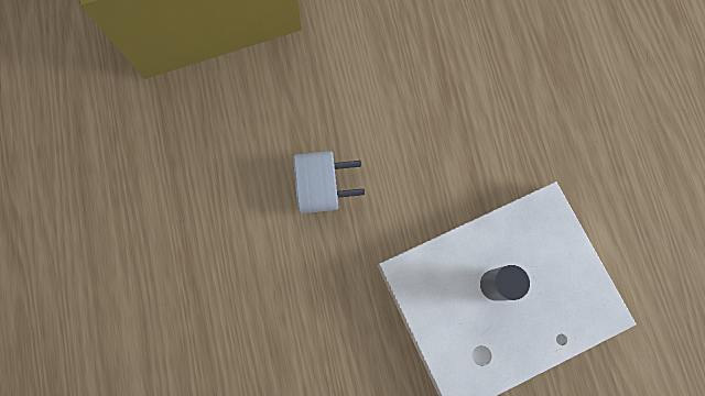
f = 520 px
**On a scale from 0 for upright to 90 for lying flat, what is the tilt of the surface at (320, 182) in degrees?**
90°.

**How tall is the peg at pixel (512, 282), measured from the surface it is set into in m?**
0.032 m.

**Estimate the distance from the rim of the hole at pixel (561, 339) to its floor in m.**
0.004 m.

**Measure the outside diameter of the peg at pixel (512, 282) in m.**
0.019 m.

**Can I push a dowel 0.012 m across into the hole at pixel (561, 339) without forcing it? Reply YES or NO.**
NO.

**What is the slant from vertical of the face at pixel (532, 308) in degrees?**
90°.

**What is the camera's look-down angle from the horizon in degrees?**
78°.

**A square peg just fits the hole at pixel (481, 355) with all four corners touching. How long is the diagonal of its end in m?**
0.012 m.

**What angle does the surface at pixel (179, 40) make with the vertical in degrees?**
0°.

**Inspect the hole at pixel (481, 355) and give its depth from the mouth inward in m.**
0.004 m.

